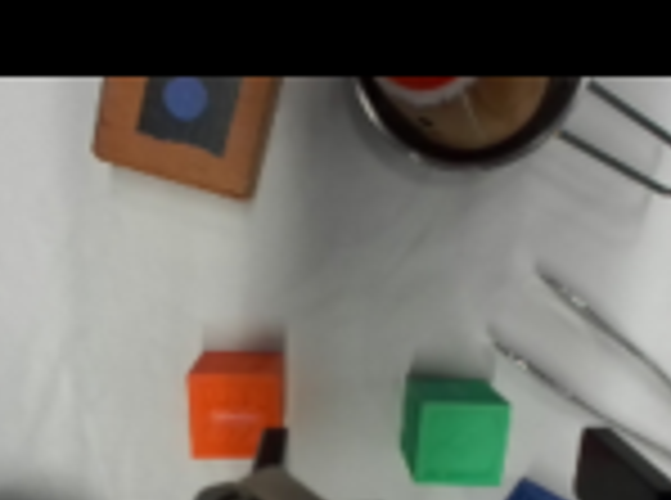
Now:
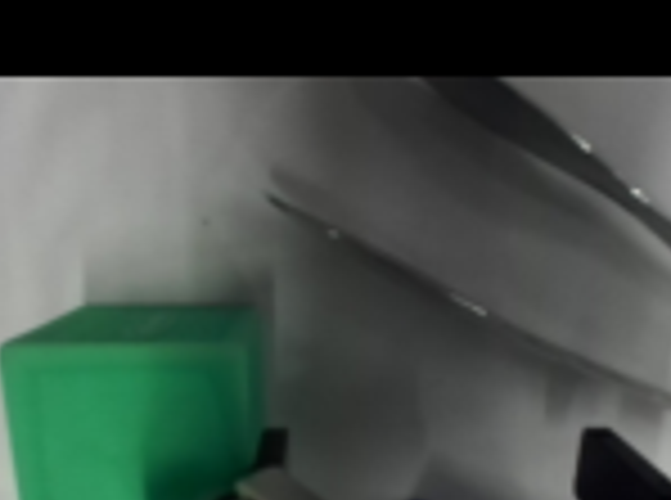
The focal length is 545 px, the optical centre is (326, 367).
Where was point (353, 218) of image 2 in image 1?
[519, 348]
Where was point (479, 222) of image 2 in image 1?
[573, 356]
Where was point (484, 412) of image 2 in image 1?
[562, 438]
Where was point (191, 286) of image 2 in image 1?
[443, 370]
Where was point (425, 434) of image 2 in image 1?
[534, 446]
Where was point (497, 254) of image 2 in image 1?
[579, 369]
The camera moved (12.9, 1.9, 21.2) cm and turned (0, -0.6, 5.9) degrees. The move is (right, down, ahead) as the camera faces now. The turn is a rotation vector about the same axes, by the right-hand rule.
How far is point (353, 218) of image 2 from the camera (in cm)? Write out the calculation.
Same point in image 1: (519, 348)
Lens distortion: small
Corrected for the turn = (519, 348) rotated by (0, 0.6, -5.9) degrees = (522, 328)
Parallax in x = 522 - 353 = 169 px
Pixels from centre = 522 - 326 = 196 px
Depth = (focal length * move right - pixels from centre * move ahead) / parallax = (545 * 12.9 - 196 * 21.2) / 169 = (7030.5 - 4155.2) / 169 = 2875.3 / 169 = 17.0 cm
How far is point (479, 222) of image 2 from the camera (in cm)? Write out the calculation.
Same point in image 1: (573, 356)
Lens distortion: small
Corrected for the turn = (573, 356) rotated by (0, 0.6, -5.9) degrees = (577, 330)
Parallax in y = 330 - 222 = 108 px
Pixels from centre = 330 - 367 = -37 px
Depth = (focal length * move down - pixels from centre * move ahead) / parallax = (545 * 1.9 - (-37) * 21.2) / 108 = (1035.5 - (-784.4)) / 108 = 1819.9 / 108 = 16.9 cm
